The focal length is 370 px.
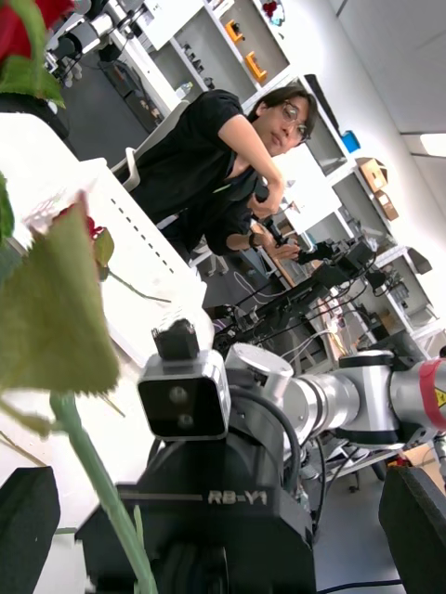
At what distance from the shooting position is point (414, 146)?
15.896 feet

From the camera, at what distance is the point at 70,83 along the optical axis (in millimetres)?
3208

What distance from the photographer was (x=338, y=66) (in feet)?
15.617

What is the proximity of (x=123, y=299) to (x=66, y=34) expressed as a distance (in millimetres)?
1643

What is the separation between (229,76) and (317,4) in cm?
135.3

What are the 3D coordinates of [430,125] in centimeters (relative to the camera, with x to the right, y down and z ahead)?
(253.0, -207.5, 435.1)

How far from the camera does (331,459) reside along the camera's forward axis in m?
2.190

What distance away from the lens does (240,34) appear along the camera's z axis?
4708mm

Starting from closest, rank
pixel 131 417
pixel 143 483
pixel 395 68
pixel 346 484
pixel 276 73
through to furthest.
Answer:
1. pixel 143 483
2. pixel 131 417
3. pixel 346 484
4. pixel 395 68
5. pixel 276 73

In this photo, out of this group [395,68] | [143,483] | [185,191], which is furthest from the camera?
[395,68]

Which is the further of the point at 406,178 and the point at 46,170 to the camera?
the point at 406,178

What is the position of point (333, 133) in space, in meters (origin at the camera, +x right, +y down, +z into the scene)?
(1.516, -2.225, 4.899)

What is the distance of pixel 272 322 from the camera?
0.941 metres

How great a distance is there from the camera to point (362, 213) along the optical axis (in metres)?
5.323

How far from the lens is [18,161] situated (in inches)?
27.87

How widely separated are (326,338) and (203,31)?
4.430 metres

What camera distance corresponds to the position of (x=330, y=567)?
7.740 ft

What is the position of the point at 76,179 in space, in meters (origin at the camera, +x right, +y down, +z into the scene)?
(-0.272, -0.223, 0.685)

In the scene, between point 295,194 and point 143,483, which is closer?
point 143,483

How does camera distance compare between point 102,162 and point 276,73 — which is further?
point 276,73

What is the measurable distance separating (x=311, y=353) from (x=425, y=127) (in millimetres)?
3146

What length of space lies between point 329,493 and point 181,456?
3.335 metres

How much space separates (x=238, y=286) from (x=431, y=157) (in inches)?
121.41
